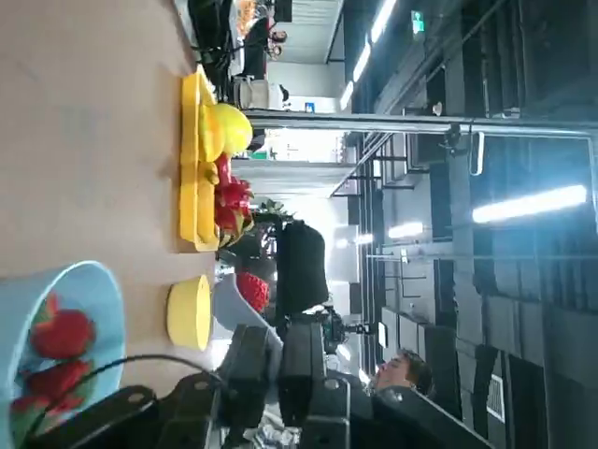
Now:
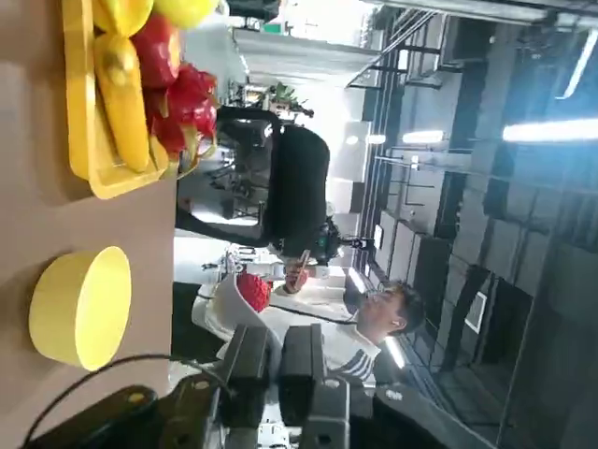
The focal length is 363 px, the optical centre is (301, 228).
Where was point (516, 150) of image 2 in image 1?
[490, 230]
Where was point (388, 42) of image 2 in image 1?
[361, 155]
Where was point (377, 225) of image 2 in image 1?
[380, 323]
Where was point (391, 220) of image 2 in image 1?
[392, 314]
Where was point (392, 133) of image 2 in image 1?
[379, 232]
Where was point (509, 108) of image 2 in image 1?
[473, 196]
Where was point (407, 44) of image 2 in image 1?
[378, 155]
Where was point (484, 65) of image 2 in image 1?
[446, 165]
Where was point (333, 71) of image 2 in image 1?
[316, 185]
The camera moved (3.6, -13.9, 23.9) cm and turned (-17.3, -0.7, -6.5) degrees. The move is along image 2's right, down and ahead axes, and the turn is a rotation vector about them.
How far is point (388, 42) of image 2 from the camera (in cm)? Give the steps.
Same point in image 1: (361, 155)
Lens distortion: small
Without the rotation = (361, 155) rotated by (17.3, 0.7, 6.5) degrees = (388, 38)
Parallax in y = 38 - 42 = -4 px, too small to triangulate
Depth ≈ 592.3 cm
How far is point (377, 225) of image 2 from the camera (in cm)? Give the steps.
Same point in image 1: (380, 323)
Lens distortion: small
Without the rotation = (380, 323) rotated by (17.3, 0.7, 6.5) degrees = (377, 220)
Parallax in y = 220 - 225 = -5 px, too small to triangulate
Depth ≈ 665.7 cm
